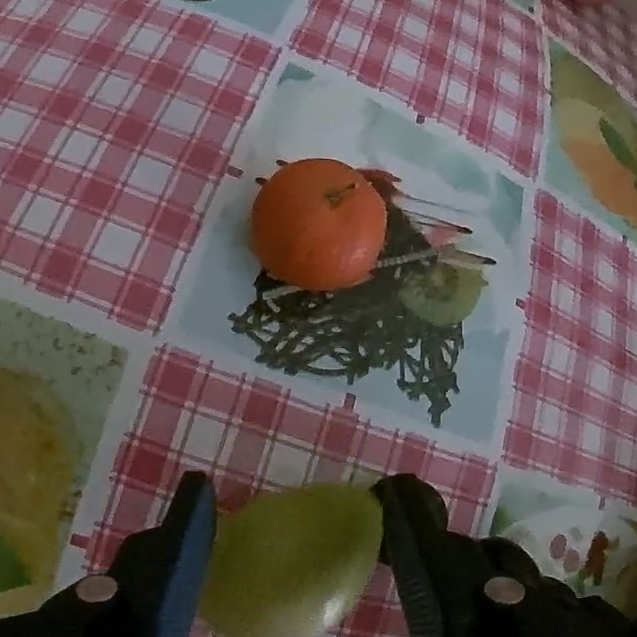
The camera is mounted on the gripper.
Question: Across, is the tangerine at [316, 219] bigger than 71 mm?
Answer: no

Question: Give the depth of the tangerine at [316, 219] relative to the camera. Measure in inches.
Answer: 5.7 in

